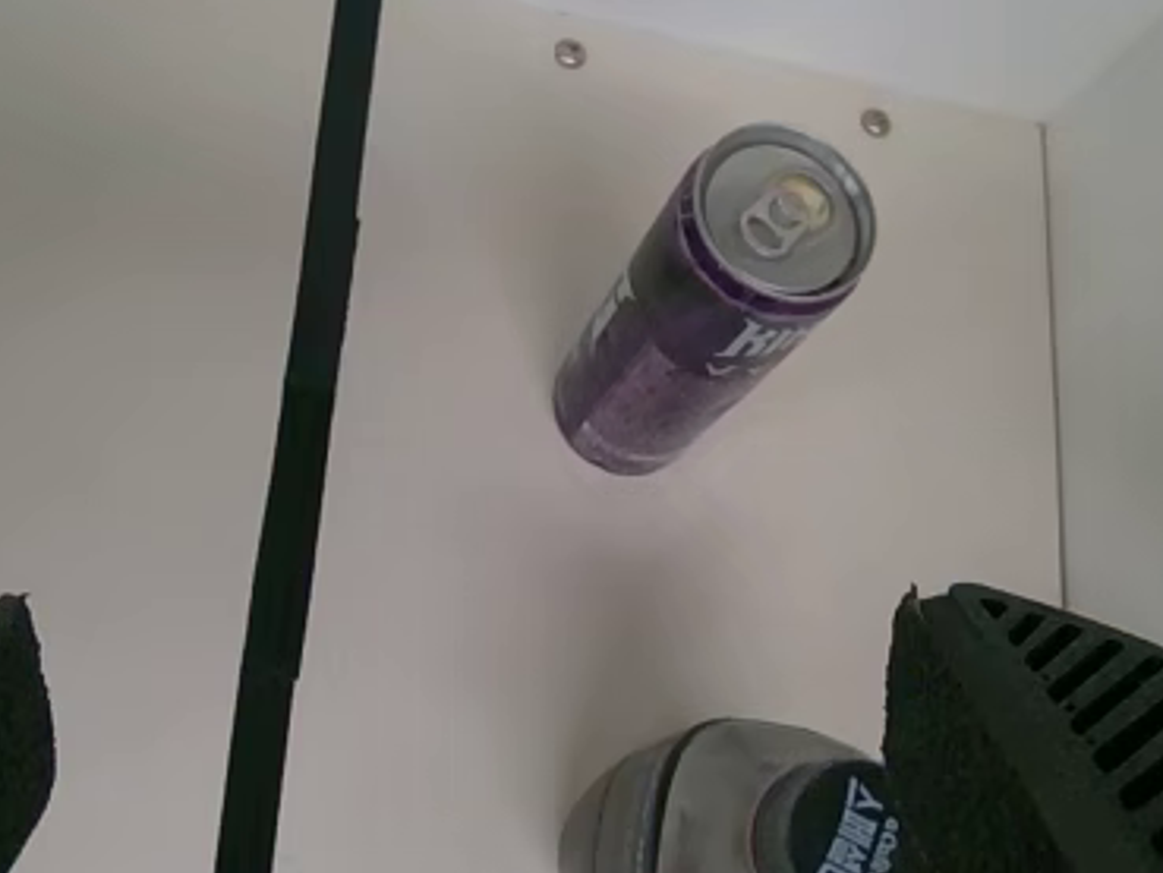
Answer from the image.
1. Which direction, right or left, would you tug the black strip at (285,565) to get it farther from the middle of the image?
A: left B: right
A
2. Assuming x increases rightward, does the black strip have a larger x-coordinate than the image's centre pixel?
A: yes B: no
B
